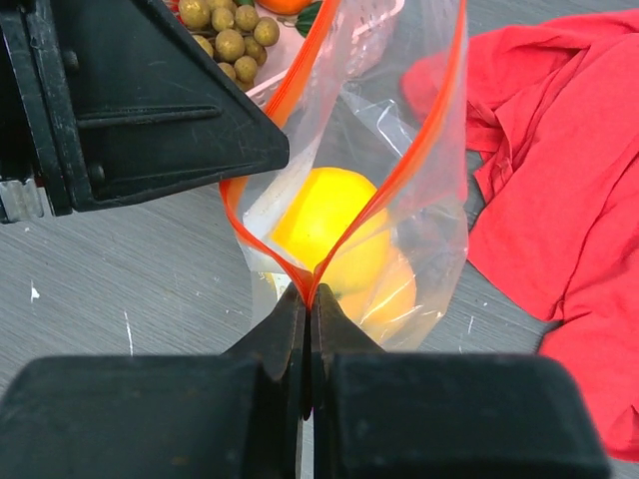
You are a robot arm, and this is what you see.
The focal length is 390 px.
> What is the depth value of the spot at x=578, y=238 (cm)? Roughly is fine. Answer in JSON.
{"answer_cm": 37}
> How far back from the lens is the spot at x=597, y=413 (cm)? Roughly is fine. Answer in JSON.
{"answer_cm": 34}
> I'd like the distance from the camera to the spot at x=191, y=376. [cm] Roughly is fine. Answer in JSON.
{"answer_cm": 3}
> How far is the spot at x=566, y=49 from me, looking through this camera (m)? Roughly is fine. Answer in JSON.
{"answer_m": 0.42}
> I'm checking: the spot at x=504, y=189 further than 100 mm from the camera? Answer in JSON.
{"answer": true}
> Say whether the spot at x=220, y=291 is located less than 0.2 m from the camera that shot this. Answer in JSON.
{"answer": false}
